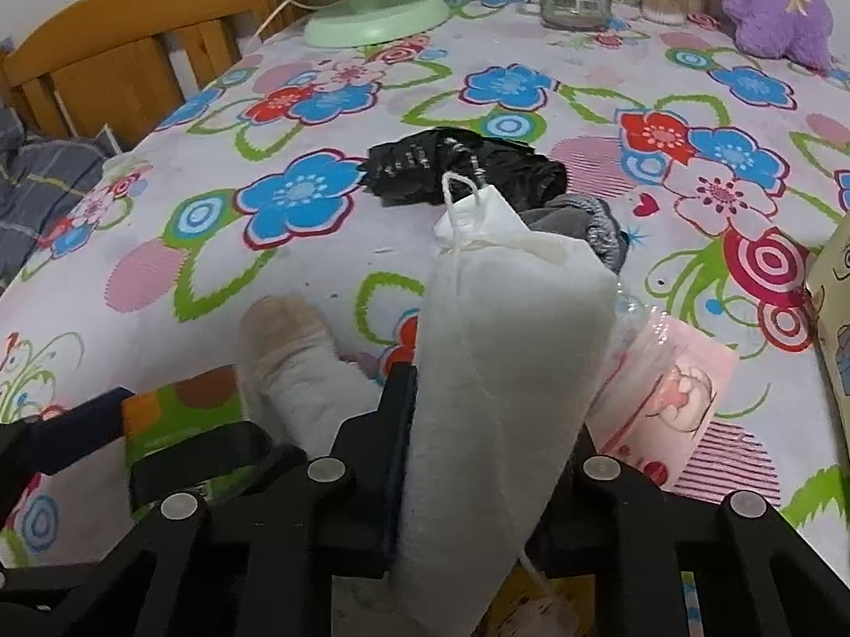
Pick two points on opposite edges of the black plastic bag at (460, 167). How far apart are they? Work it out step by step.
Actual size ≈ 10.0 cm
Edge pixels: (366, 160), (566, 175)
Size in the image = √((566 − 366)² + (175 − 160)²) = 201 px
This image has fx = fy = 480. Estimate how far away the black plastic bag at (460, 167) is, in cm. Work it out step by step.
Distance = focal length × actual size / size in the image = 480 × 10.0 / 201 = 23.9 cm
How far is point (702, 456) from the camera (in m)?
0.142
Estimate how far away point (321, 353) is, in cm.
17.1
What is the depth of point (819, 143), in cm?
27.8
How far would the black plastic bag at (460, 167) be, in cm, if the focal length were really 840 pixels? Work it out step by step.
Distance = focal length × actual size / size in the image = 840 × 10.0 / 201 = 41.8 cm
